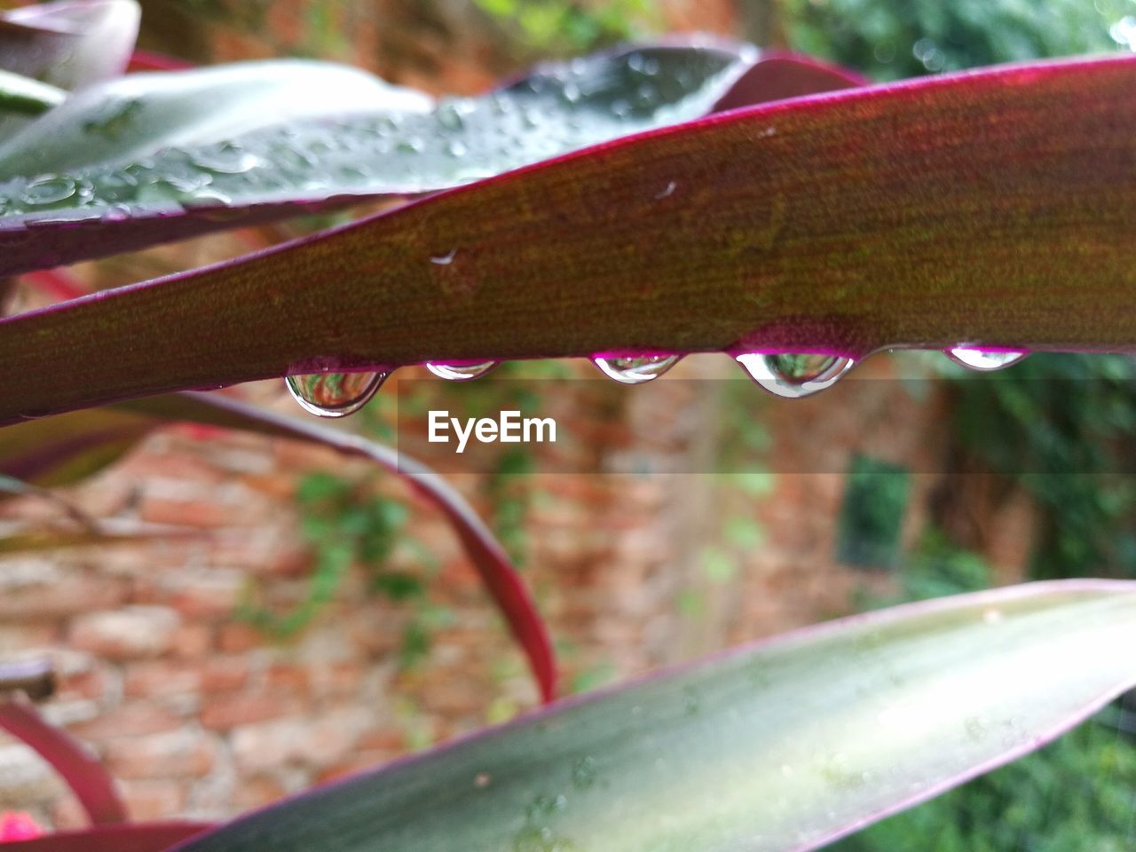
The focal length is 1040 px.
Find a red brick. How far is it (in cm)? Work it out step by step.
Position in the image: (130, 721)
Edge pixels: (71, 730), (179, 716)
Apparent size = sqrt((179 - 71)^2 + (730 - 716)^2) = 109 px
Real size: about 22.0 cm
Distance = focal length * real size / apparent size = 1040 * 22.0 / 109 = 209.9 cm
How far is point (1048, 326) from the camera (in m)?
0.52
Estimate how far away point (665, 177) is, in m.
0.54
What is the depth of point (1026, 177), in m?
0.51
